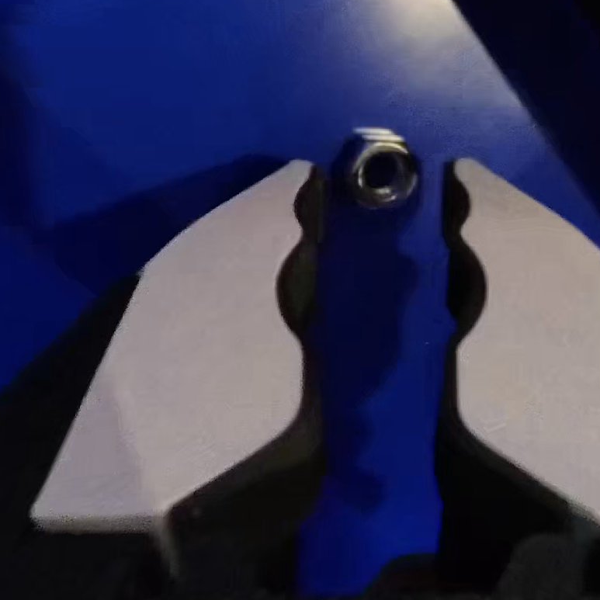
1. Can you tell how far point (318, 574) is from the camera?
7.2 inches
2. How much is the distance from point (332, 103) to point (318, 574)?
5.0 inches
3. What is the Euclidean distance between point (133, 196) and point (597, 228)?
4.8 inches
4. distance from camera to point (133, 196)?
5.8 inches
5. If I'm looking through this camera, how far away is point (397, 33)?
5.4 inches
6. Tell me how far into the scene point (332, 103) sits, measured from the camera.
5.7 inches
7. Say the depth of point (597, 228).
6.5 inches
